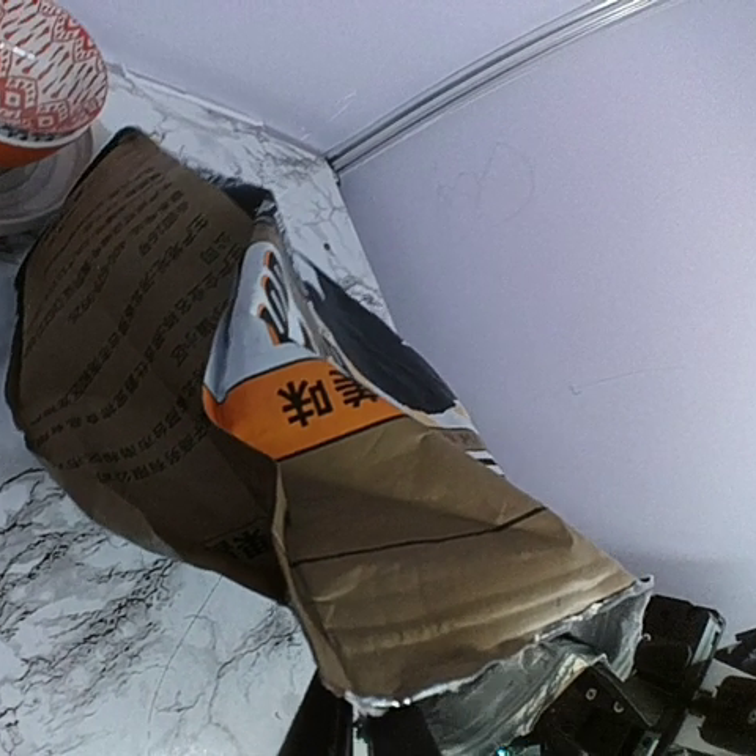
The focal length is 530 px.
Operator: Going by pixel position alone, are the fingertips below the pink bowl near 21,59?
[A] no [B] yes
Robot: B
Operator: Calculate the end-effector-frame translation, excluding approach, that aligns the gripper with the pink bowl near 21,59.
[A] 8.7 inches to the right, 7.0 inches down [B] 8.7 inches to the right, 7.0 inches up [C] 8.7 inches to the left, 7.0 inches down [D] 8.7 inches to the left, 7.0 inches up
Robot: D
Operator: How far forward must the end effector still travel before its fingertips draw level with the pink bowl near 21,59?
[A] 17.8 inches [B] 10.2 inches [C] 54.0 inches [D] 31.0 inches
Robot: B
